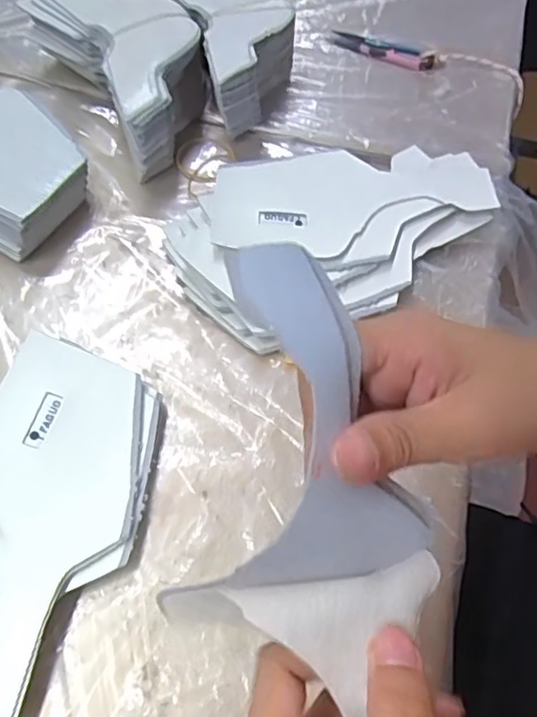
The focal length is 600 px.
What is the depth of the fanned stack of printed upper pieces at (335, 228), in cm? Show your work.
Endpoints: (182, 287), (490, 172)
True size ≈ 24.1 cm
Apparent size = √((490 - 182)² + (287 - 172)²) = 329 px
Depth = focal length × true size / apparent size = 600 × 24.1 / 329 = 44.0 cm
